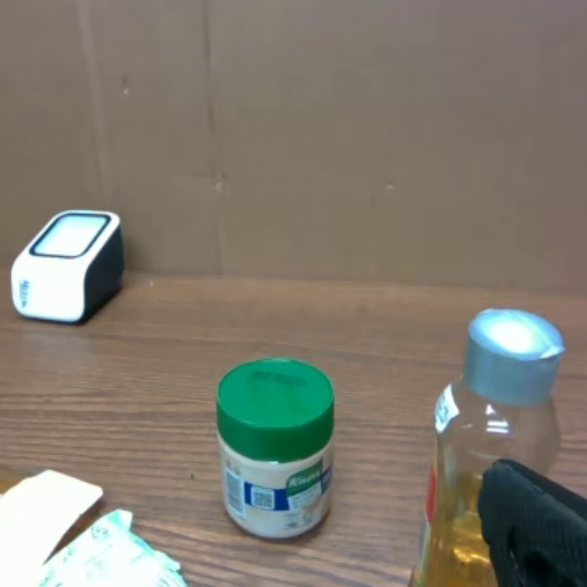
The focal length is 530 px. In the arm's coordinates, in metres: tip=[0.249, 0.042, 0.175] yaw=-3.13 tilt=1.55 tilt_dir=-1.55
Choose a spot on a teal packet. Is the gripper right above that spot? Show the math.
Teal packet: at (108, 556)
Where the gripper would land: below the picture
Error right in the picture ≈ -0.070 m
Error up in the picture ≈ 0.114 m
Picture right, in the arm's axes = (cos(yaw), sin(yaw)) = (cos(-3.13), sin(-3.13)) = (-1.000, -0.012)
Picture up, in the arm's axes = (-sin(yaw), cos(yaw)) = (0.012, -1.000)
Move = error right · picture right + error up · picture up = -0.070 · (-1.000, -0.012) + 0.114 · (0.012, -1.000) = (0.071, -0.113) m
Goal = tip + move = (0.249, 0.042) + (0.071, -0.113) = (0.320, -0.071) m
Distance to move = √(0.071² + (-0.113)²) = 0.133 m
Lined up (within 0.02 m)? 0.133 ≥ 0.02, so no
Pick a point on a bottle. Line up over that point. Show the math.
Bottle: at (496, 410)
Where the gripper would land: below the picture
Error right in the picture ≈ 0.094 m
Error up in the picture ≈ 0.083 m
Picture right, in the arm's axes = (cos(yaw), sin(yaw)) = (cos(-3.13), sin(-3.13)) = (-1.000, -0.012)
Picture up, in the arm's axes = (-sin(yaw), cos(yaw)) = (0.012, -1.000)
Move = error right · picture right + error up · picture up = 0.094 · (-1.000, -0.012) + 0.083 · (0.012, -1.000) = (-0.093, -0.084) m
Goal = tip + move = (0.249, 0.042) + (-0.093, -0.084) = (0.156, -0.042) m
Distance to move = √((-0.093)² + (-0.084)²) = 0.125 m
Lined up before moving (within 0.02 m)? 0.125 ≥ 0.02, so no
